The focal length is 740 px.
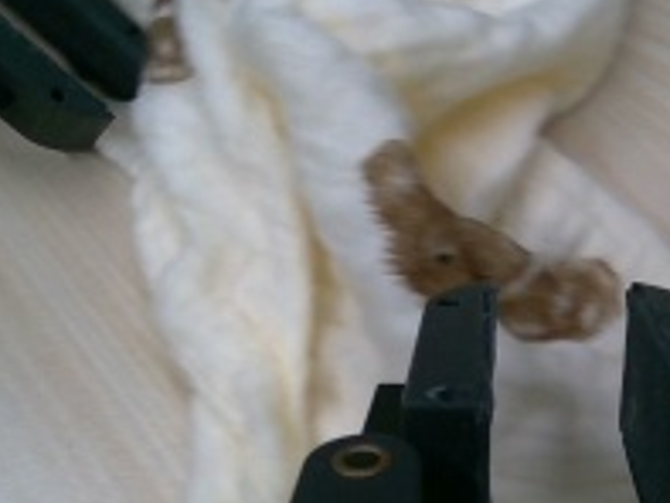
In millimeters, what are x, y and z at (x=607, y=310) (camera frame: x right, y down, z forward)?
(54, 12, 141)

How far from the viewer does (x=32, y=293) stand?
0.187 meters

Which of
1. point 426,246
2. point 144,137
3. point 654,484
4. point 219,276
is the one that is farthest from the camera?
point 144,137

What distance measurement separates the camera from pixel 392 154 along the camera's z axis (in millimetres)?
137

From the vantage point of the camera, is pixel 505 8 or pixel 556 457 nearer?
pixel 556 457

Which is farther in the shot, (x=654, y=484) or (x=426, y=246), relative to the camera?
(x=426, y=246)

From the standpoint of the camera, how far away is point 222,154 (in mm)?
181

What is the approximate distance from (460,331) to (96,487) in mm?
101

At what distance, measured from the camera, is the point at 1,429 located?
0.168 meters

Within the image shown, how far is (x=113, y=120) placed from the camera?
19.2cm

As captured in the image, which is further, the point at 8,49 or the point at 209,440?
the point at 8,49

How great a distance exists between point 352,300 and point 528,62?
7.0cm

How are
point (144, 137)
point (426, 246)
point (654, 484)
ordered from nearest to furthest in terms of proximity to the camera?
point (654, 484) → point (426, 246) → point (144, 137)

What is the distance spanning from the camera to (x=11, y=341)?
0.181 meters

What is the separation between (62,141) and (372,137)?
0.089 meters

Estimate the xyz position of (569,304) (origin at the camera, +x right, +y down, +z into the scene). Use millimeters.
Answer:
(45, 10, 138)

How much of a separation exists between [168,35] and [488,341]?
14.4cm

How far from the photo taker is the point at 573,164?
0.556ft

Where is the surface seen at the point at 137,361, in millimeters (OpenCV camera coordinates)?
(-41, 24, 170)

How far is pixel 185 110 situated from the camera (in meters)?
0.191

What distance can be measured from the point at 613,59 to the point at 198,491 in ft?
0.479

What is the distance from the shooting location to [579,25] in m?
0.170

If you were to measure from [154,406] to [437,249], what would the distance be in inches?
2.80
